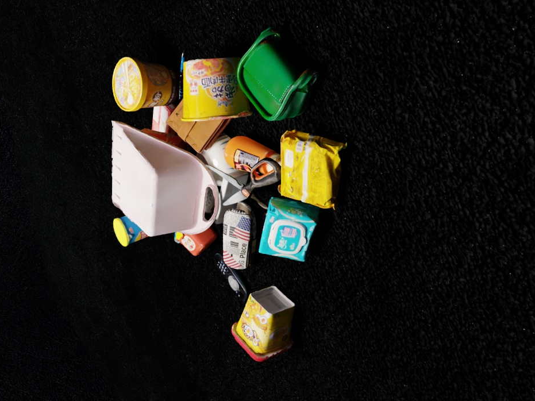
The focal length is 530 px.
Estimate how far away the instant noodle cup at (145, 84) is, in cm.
120.7
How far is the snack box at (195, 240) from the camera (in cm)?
132.6
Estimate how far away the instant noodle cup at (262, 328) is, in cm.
115.0
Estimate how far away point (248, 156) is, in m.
0.975
